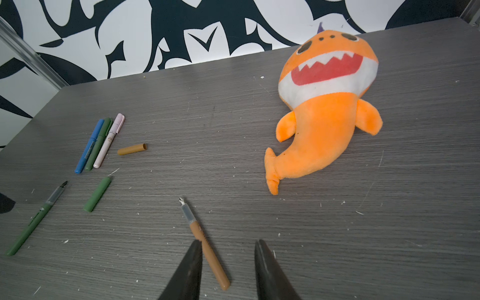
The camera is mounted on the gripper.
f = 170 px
To reach the orange-brown pen at (197, 231), does the pale pink pen at (119, 121) need to go left or right, judging by the image?
A: right B: left

A

with the pale pink pen at (119, 121) as reference, is the orange-brown pen at (197, 231) up or down in the image
A: up B: down

B

Which way does the orange-brown pen at (197, 231) need to move relative to the camera to reach the pale pink pen at (119, 121), farther or closer?
A: farther B: closer

A

